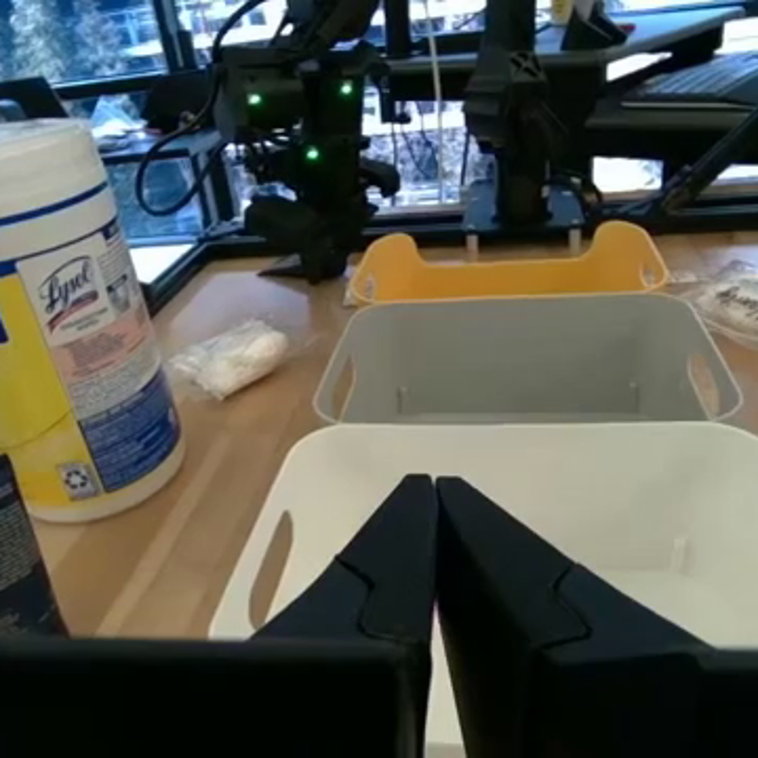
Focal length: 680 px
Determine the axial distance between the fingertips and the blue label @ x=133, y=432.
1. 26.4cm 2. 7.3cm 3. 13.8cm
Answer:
1.
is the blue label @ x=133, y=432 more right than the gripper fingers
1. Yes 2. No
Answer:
2.
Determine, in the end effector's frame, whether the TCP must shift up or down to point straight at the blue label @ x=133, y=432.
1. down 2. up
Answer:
1.
